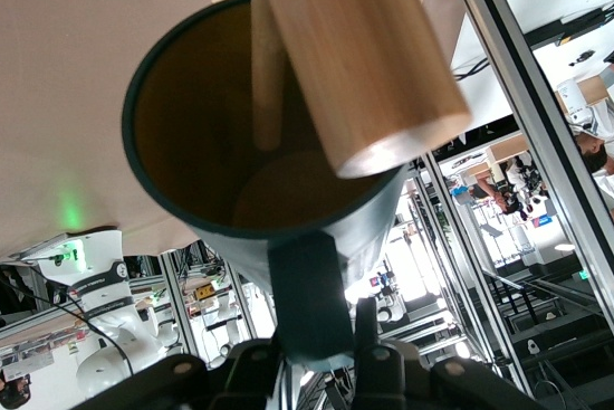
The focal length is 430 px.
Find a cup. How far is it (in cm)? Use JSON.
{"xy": [303, 230], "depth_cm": 10.1}
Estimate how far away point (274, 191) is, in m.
0.186
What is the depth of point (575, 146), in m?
0.512
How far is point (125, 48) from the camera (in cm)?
47.7
